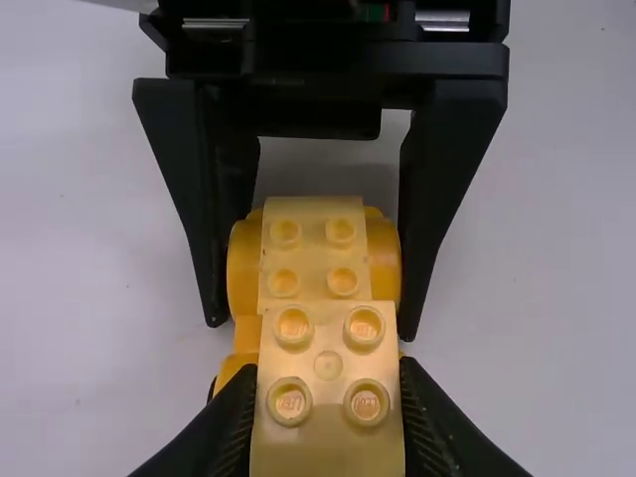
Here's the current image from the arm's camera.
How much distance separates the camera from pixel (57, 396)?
About 12.9 cm.

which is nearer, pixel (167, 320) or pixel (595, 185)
Pixel (167, 320).

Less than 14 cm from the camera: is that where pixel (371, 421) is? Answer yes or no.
Yes.

